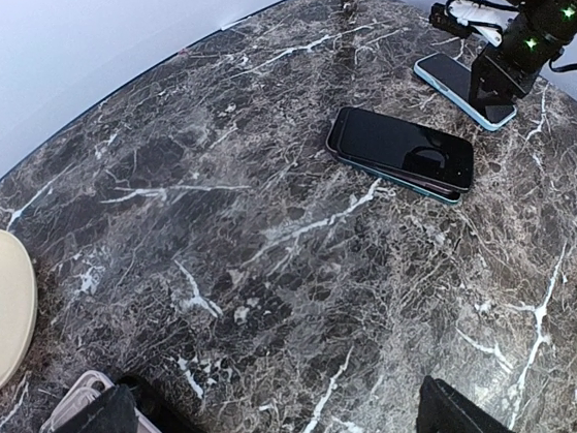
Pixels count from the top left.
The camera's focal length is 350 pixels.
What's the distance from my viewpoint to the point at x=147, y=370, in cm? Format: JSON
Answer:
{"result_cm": 26.8}
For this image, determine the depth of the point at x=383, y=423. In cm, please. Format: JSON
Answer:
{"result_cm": 24.4}
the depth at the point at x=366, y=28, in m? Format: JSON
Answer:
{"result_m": 0.526}
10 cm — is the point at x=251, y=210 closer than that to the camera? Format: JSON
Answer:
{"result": false}
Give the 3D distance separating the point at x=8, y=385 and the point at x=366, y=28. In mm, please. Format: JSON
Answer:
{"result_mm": 694}
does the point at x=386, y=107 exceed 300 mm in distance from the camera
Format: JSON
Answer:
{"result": true}
